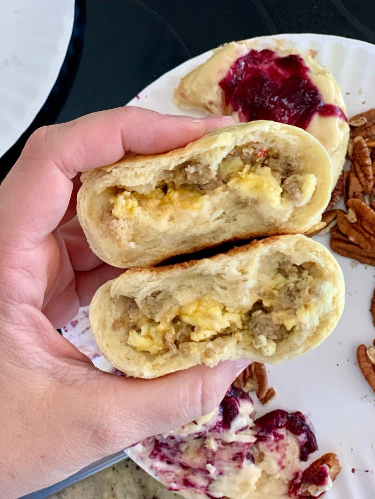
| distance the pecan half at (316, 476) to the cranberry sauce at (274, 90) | 17.0 cm |
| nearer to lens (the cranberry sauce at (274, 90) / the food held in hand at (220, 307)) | the food held in hand |
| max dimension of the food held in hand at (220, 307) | 8.0 cm |
